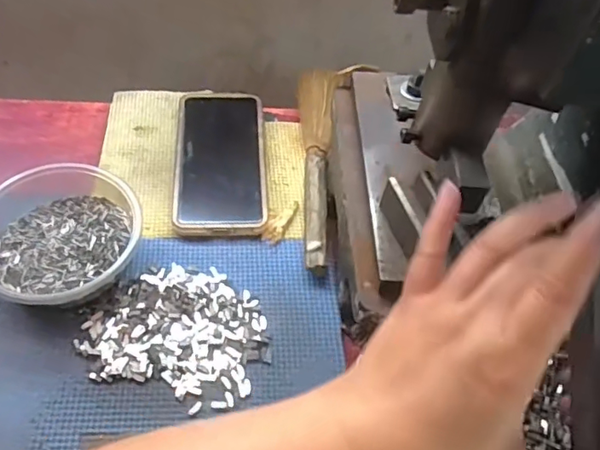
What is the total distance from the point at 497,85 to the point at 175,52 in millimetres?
521

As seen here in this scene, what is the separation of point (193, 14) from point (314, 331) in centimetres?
44.4

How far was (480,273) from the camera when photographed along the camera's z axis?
0.838ft

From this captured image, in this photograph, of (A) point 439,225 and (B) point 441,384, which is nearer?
(B) point 441,384

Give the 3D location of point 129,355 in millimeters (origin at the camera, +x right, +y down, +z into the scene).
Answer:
(-116, 89, 365)

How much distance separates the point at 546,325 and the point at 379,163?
0.188 m

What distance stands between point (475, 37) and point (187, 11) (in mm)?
482

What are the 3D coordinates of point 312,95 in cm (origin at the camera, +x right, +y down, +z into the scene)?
(1.2, -12.5, 52.8)

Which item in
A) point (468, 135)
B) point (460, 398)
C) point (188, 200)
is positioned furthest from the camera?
point (188, 200)

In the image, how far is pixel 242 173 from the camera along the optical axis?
0.463 meters

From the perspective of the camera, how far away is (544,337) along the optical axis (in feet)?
0.751

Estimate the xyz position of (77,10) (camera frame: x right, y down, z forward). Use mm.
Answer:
(-280, -269, 671)

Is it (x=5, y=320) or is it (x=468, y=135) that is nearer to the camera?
(x=468, y=135)

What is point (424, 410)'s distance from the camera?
23.7 cm

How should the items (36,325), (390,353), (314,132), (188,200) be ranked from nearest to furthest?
(390,353) → (36,325) → (188,200) → (314,132)

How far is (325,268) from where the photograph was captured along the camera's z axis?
41.3 cm

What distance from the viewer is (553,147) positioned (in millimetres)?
385

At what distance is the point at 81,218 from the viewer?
0.404 meters

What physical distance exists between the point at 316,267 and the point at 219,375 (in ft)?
0.346

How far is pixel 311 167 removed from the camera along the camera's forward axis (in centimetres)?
46.9

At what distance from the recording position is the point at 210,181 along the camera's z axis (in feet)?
1.496

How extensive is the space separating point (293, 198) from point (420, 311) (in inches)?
8.61

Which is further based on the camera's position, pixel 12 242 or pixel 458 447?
pixel 12 242
